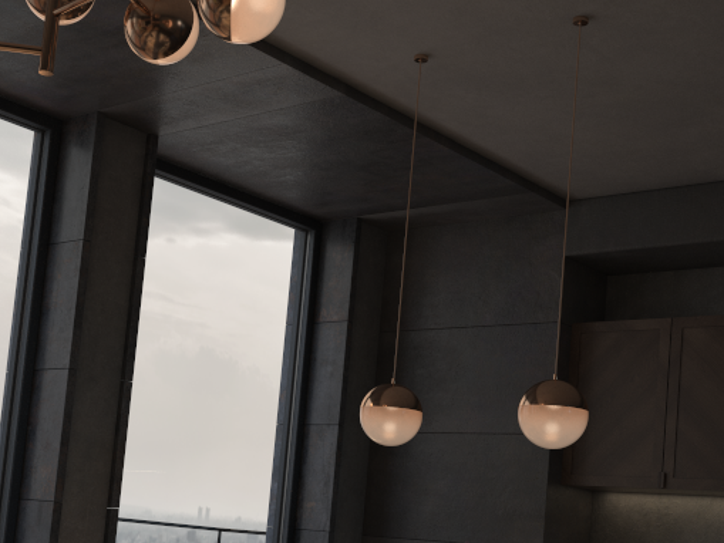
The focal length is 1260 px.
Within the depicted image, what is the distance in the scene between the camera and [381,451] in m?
7.21

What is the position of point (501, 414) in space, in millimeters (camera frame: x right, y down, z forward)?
(749, 770, 6759)

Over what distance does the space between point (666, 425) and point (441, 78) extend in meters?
2.21

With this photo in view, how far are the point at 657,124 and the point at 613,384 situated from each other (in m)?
1.53

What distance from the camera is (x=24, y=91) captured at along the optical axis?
567 centimetres

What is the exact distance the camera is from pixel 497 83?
530 centimetres

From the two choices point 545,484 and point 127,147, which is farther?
point 545,484

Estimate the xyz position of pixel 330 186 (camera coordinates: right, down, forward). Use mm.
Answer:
(-168, -442, 6745)

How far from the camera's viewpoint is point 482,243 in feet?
23.3

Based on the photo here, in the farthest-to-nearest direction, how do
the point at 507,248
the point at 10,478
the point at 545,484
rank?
the point at 507,248
the point at 545,484
the point at 10,478

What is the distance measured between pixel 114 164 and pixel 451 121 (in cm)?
158

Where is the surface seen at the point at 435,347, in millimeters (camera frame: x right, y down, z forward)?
(417, 433, 7135)

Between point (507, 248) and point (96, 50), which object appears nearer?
point (96, 50)

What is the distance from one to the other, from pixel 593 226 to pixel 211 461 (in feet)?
7.75

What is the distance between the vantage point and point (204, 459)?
21.6 ft

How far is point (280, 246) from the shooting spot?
7.20 m

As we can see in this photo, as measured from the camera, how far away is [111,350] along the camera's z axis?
583 centimetres

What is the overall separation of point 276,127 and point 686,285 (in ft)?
7.96

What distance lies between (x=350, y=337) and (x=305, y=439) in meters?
0.64

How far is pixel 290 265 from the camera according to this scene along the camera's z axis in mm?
7258

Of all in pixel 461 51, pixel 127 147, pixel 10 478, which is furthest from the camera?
pixel 127 147

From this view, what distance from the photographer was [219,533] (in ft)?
21.8

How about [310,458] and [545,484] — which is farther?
[310,458]
